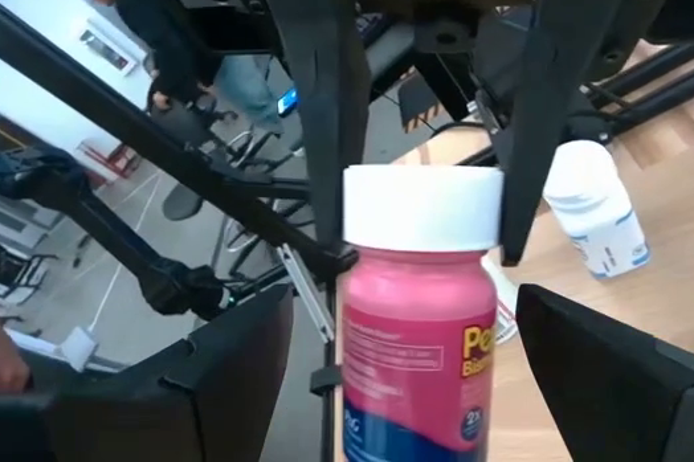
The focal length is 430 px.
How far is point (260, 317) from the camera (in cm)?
8.4
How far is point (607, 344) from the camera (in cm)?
7.2
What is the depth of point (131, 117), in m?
0.459
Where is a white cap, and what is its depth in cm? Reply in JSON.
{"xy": [417, 208], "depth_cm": 8.8}
